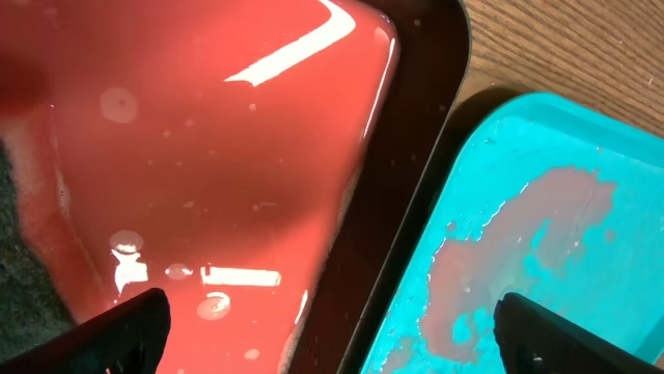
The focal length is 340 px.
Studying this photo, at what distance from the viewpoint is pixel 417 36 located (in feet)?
0.44

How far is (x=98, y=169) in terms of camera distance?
0.418ft

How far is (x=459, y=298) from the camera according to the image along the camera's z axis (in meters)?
0.24

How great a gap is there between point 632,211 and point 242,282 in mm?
310

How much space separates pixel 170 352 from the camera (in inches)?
6.80

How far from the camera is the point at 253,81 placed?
134 mm

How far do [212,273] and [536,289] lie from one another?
9.89 inches

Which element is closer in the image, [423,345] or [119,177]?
[119,177]

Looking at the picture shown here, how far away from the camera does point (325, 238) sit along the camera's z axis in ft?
0.58

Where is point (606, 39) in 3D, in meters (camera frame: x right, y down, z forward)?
(0.160, -0.087, 0.195)

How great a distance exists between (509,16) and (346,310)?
0.547 feet

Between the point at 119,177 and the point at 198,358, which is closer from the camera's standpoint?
the point at 119,177

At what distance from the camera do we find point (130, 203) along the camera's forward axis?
13.6cm

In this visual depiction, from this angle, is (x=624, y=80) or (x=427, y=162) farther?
(x=624, y=80)

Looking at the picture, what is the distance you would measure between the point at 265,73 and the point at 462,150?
0.338 ft

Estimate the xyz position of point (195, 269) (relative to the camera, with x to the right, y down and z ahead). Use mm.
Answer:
(-65, 38, 159)

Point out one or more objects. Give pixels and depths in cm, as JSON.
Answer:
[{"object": "turquoise tray", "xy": [540, 239], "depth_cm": 24.5}]

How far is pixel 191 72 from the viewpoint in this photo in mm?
125
